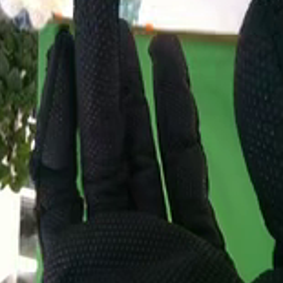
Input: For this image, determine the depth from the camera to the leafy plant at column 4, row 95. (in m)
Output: 2.57
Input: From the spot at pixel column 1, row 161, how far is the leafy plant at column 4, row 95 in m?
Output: 0.50
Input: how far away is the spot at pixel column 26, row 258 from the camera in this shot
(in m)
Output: 3.72
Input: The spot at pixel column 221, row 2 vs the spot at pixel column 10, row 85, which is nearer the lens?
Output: spot at pixel column 221, row 2
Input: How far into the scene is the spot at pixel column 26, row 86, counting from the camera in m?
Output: 2.70
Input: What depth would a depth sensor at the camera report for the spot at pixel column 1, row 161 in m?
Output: 2.65
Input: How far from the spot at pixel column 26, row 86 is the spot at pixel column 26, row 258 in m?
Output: 2.00
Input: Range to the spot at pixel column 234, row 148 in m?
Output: 1.15
